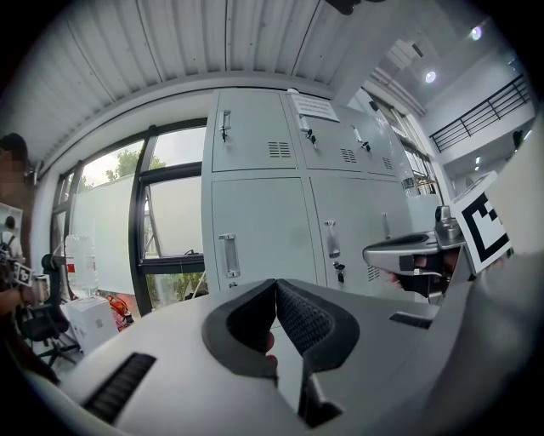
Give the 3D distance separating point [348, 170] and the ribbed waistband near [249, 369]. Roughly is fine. I can't tell, because I don't see any ribbed waistband.
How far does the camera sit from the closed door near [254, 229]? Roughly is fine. 0.32 metres
